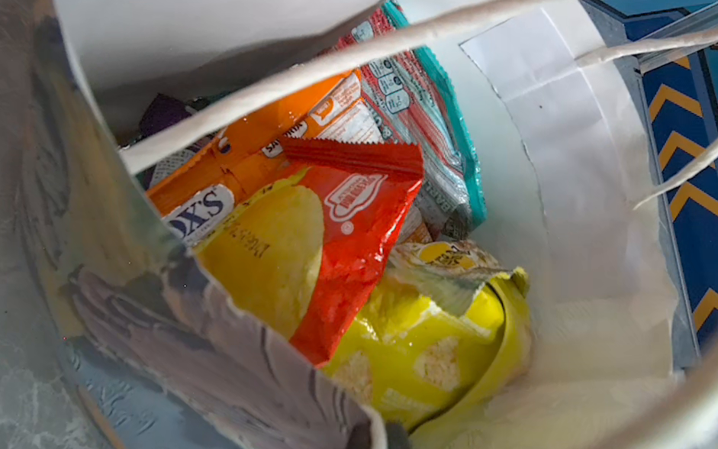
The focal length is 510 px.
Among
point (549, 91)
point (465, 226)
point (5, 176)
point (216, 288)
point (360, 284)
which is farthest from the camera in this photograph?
point (5, 176)

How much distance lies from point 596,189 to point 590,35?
2.56 inches

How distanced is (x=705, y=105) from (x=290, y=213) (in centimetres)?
92.1

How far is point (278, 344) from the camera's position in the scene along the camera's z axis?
0.096 m

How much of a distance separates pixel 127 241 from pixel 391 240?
0.078m

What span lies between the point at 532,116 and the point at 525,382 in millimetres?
113

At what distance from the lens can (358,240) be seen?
0.159m

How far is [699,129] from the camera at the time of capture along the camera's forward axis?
83.7 cm

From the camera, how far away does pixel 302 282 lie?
157 mm

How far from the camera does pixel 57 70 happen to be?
9.5 cm

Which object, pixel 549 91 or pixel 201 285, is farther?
pixel 549 91

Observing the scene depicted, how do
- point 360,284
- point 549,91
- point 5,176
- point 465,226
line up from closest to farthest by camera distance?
1. point 360,284
2. point 549,91
3. point 465,226
4. point 5,176

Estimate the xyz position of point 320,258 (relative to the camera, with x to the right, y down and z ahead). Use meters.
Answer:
(-0.011, 0.009, 0.158)

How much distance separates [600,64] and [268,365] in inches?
7.21

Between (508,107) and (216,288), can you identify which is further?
(508,107)

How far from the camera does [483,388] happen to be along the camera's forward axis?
0.206 meters

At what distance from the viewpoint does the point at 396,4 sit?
20.4 cm

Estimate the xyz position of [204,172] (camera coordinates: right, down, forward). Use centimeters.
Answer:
(-6.0, -2.0, 20.2)

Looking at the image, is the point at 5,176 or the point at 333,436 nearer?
the point at 333,436

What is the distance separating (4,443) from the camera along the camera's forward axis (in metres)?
0.286

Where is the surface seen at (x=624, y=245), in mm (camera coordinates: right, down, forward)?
(116, 8, 220)

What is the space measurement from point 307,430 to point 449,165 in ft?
0.504

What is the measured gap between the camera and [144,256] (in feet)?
0.344
